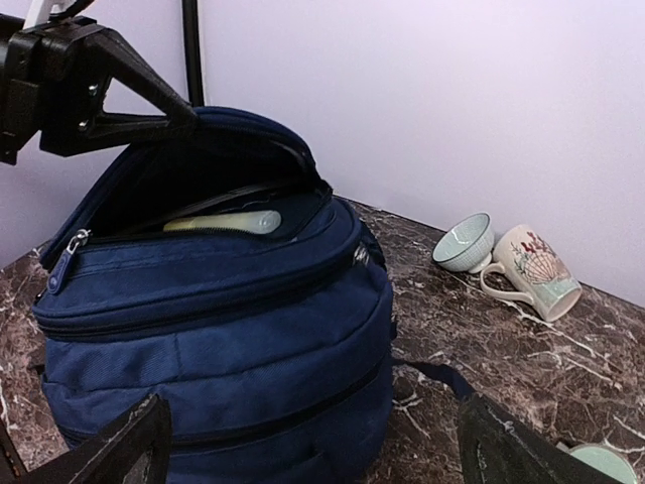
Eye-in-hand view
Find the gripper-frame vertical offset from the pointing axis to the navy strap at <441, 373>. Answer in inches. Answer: down by 8.3
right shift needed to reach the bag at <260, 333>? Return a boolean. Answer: false
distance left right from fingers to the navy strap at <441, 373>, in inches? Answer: right by 5.9
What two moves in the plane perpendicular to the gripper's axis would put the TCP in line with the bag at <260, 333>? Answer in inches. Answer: left by 1.1, down by 1.3
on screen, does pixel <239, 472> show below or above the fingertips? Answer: below
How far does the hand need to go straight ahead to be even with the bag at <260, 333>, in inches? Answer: 3.1
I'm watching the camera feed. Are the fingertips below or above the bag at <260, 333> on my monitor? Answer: below
